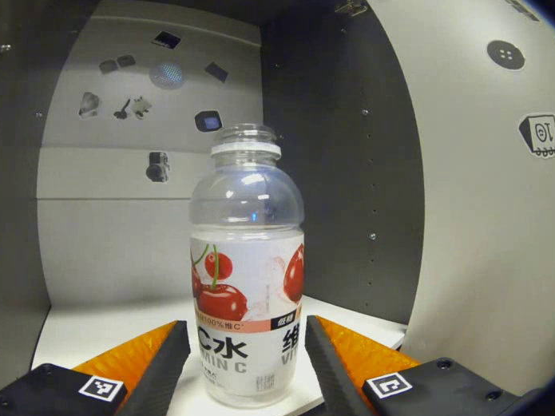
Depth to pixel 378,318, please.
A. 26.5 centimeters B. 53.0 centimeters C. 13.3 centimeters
A.
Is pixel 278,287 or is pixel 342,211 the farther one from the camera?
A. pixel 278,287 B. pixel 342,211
B.
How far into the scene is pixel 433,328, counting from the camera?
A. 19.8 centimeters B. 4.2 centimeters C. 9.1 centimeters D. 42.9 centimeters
A.
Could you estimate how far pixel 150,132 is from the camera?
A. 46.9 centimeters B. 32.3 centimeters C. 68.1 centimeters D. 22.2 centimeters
B.
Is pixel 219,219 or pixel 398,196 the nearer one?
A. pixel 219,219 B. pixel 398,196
A.
